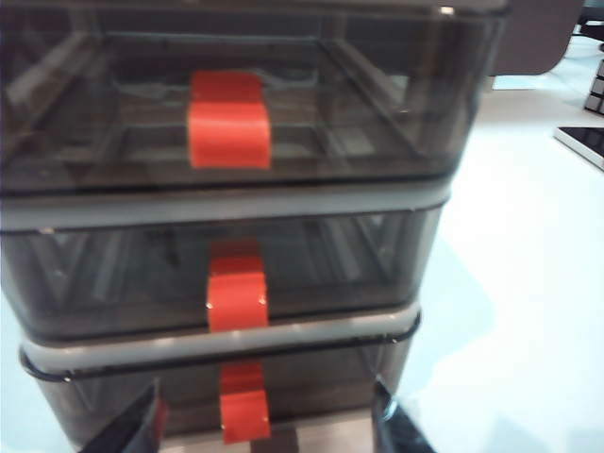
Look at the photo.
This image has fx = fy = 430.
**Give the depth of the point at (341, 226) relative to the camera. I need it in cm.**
That's 12.5 cm.

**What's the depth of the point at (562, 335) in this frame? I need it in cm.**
Looks like 22.2 cm.

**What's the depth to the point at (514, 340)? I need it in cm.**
Depth: 21.7 cm.

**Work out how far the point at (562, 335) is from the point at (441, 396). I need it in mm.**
My estimate is 83 mm.

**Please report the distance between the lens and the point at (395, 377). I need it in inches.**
The depth is 6.7 in.

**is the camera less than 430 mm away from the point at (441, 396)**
Yes

